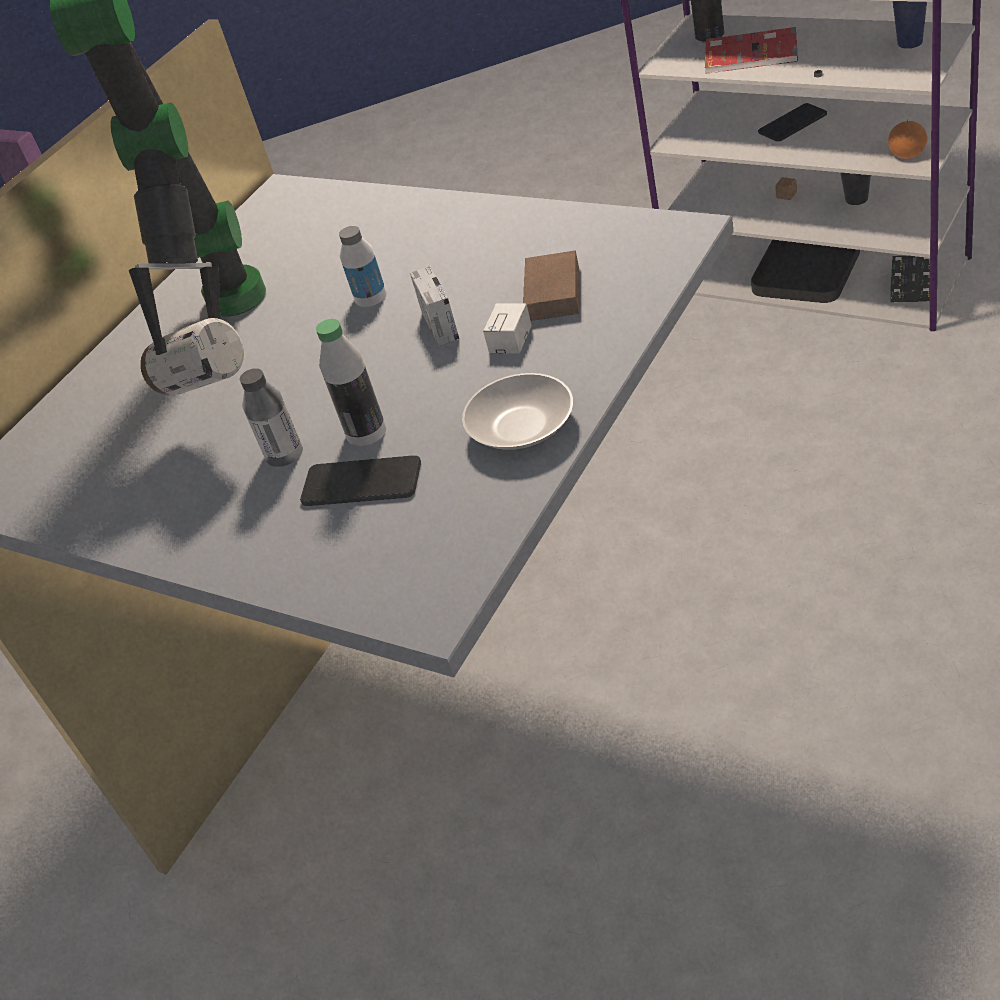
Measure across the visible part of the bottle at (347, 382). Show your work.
Real span ≈ 5.1 cm
Endpoints: (328, 389), (367, 375)
Span in pixels = √((367 − 328)² + (389 − 375)²) = 41 px
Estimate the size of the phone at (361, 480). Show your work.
Real span ≈ 14.7 cm
Endpoints: (304, 486), (418, 475)
Span in pixels = √((418 − 304)² + (486 − 475)²) = 115 px
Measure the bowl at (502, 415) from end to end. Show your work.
Real span ≈ 13.9 cm
Endpoints: (463, 425), (572, 398)
Span in pixels = √((572 − 463)² + (425 − 398)²) = 112 px
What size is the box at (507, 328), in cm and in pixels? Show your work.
Real span ≈ 6.7 cm
Endpoints: (507, 304), (507, 352)
Span in pixels = 352 − 304 = 48 px
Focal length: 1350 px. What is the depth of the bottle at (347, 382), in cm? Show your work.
Depth = focal length × real span / span in pixels = 1350 × 5.1 / 41 = 167.9 cm
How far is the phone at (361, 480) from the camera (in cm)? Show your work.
Depth = focal length × real span / span in pixels = 1350 × 14.7 / 115 = 172.6 cm
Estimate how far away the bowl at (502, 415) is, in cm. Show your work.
Depth = focal length × real span / span in pixels = 1350 × 13.9 / 112 = 167.5 cm
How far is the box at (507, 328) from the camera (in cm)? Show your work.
Depth = focal length × real span / span in pixels = 1350 × 6.7 / 48 = 188.4 cm
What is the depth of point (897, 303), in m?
3.143
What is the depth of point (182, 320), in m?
2.027
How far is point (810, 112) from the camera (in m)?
3.072
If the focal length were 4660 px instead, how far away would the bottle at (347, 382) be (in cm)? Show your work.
Depth = focal length × real span / span in pixels = 4660 × 5.1 / 41 = 579.7 cm
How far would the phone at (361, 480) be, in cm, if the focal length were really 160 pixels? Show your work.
Depth = focal length × real span / span in pixels = 160 × 14.7 / 115 = 20.5 cm
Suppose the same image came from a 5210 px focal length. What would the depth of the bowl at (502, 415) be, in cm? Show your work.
Depth = focal length × real span / span in pixels = 5210 × 13.9 / 112 = 646.6 cm
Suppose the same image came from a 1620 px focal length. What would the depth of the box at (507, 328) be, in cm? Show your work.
Depth = focal length × real span / span in pixels = 1620 × 6.7 / 48 = 226.1 cm
